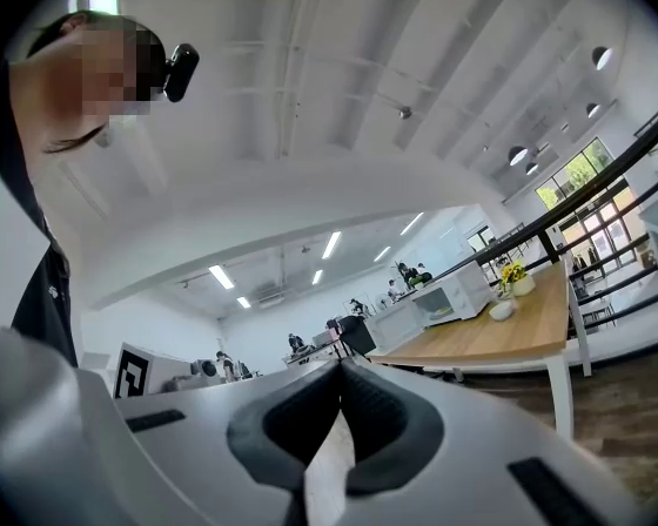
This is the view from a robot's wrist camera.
| far object the microwave near (450, 301) vs the point at (267, 154) | The point at (267, 154) |
| the point at (307, 150) depth value | 2.53 metres |
| the point at (340, 117) depth value | 2.32 metres |
| distance camera to the point at (425, 157) | 3.49 metres |
| 3D dist the microwave near (450, 301) to the point at (340, 117) | 2.91 metres |
| closest to lens, the point at (270, 229) or the point at (400, 197) | The point at (270, 229) |
